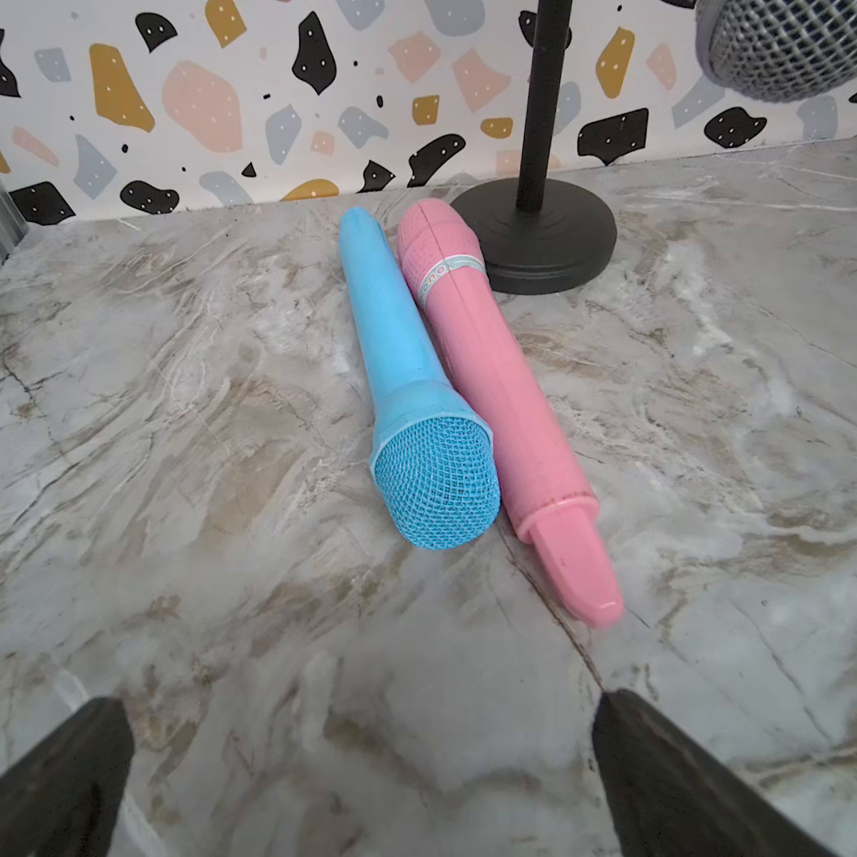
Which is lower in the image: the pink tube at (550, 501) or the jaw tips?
In the image, the jaw tips appear lower than the pink tube at (550, 501).
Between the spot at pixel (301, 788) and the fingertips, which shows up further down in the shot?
The spot at pixel (301, 788) is further down in the shot.
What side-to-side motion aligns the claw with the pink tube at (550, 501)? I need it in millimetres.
I'd say 68 mm right.
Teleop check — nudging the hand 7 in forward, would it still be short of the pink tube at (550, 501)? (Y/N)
N
